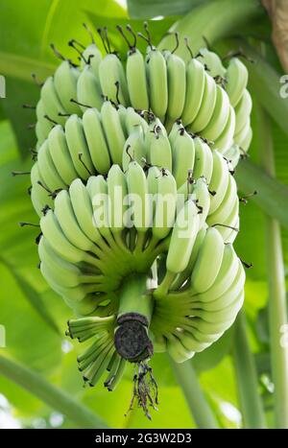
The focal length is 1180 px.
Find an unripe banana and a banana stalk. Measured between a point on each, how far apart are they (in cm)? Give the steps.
Unripe banana: pixel (182, 238), depth ≈ 178.3 cm
Banana stalk: pixel (133, 319), depth ≈ 176.2 cm
Offset in the image plane ≈ 14.3 cm
Depth offset = 178.3 - 176.2 = 2.1 cm
Total distance = √(offset in the image plane² + depth offset²) = √(14.3² + 2.1²) = 14.5 cm
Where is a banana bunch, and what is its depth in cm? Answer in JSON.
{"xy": [140, 201], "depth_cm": 182.2}
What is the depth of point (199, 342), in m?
1.920
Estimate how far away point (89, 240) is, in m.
1.851
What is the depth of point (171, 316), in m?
1.861
